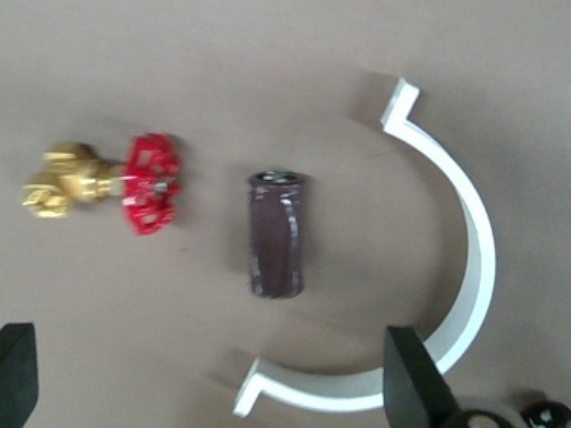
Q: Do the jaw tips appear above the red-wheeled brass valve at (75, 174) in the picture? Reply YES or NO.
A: NO.
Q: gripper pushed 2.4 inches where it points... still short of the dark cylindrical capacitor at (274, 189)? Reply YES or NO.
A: YES
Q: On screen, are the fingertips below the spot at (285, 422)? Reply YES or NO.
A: NO.
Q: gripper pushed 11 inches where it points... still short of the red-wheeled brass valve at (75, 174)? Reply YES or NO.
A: NO
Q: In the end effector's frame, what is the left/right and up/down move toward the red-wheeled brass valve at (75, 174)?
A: The sideways and vertical offset from the gripper's axis to the red-wheeled brass valve at (75, 174) is 7.9 centimeters to the left and 2.9 centimeters up.
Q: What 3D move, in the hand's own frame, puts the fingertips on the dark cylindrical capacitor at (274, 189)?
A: It's 2.4 centimeters to the right, 2.2 centimeters up and 13.8 centimeters forward in the gripper's frame.
